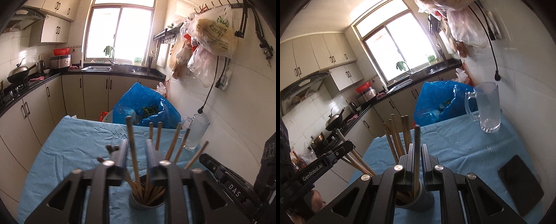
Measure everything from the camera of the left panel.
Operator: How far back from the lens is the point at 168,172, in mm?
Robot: About 63 millimeters
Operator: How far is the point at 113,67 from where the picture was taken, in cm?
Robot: About 133.7 centimeters
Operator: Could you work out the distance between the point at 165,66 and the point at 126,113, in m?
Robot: About 0.997 meters
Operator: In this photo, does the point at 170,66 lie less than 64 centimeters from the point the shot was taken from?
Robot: Nope
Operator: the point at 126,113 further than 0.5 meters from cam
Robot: Yep
